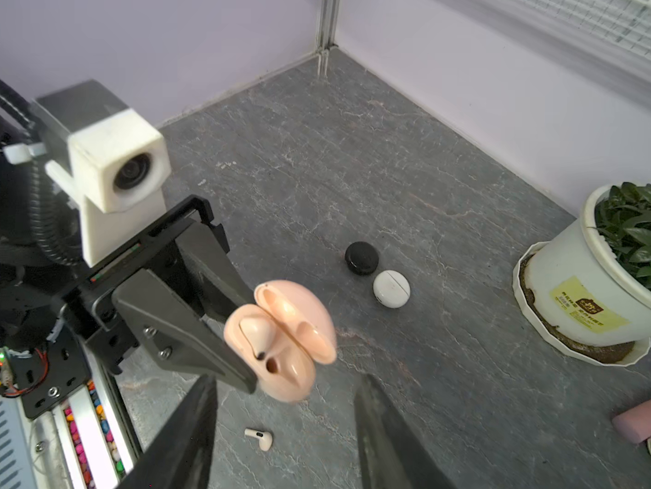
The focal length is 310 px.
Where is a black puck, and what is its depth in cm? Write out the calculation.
Pixel: (361, 255)
Endpoints: (361, 241), (361, 275)
Span in pixels = 275 - 241 = 34 px
True span ≈ 4.9 cm
Depth = focal length * true span / span in pixels = 310 * 4.9 / 34 = 44.7 cm
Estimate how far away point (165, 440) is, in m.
0.068
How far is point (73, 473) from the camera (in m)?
0.331
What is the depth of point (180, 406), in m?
0.078
